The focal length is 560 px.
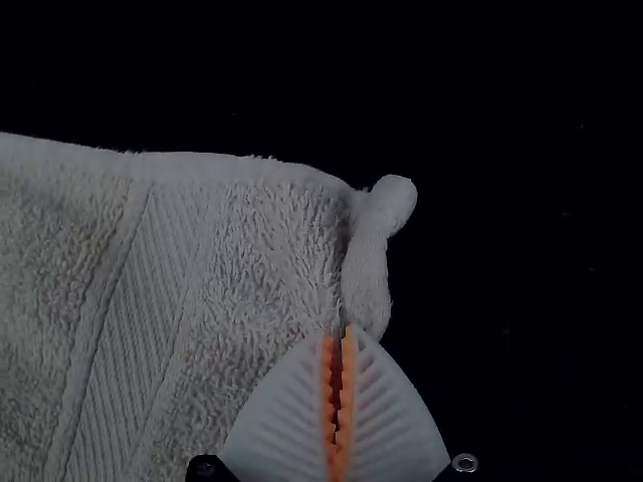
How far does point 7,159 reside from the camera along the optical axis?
14.6 centimetres
